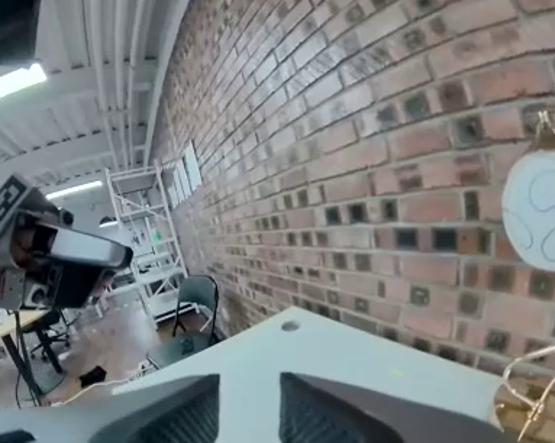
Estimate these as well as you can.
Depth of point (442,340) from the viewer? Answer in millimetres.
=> 366 mm from the camera.
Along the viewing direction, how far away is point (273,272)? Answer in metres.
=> Roughly 0.871 m.
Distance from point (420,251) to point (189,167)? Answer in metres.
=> Around 1.453 m, point to point.
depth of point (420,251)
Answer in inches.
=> Approximately 15.8 in.
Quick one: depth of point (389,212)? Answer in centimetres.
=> Looks like 44.9 cm.
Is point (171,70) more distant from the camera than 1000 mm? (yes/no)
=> yes
